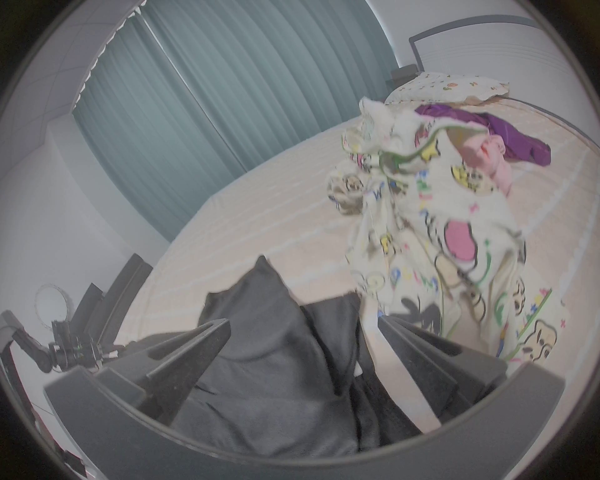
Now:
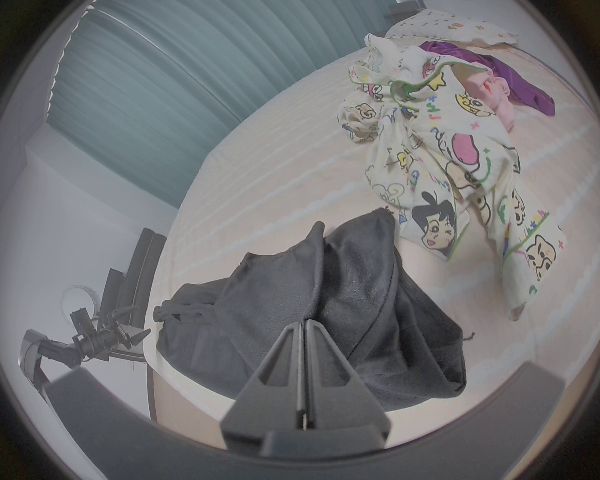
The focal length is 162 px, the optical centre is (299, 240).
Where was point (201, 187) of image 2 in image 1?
[194, 230]
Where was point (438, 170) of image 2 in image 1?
[426, 261]
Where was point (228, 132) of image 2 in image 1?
[232, 179]
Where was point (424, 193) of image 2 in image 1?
[404, 299]
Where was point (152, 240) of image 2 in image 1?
[139, 268]
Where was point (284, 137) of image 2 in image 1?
[276, 197]
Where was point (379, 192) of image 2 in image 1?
[357, 281]
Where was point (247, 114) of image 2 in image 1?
[252, 165]
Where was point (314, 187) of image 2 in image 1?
[292, 259]
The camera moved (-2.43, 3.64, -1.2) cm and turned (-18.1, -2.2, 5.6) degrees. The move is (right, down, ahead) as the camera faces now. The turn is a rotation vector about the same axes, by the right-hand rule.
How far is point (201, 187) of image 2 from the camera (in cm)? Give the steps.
Match in image 1: (194, 230)
Lens distortion: too large to triangulate
Depth ≈ 67.6 cm
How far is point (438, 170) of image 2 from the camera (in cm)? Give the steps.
Match in image 1: (426, 261)
Lens distortion: too large to triangulate
Depth ≈ 11.1 cm
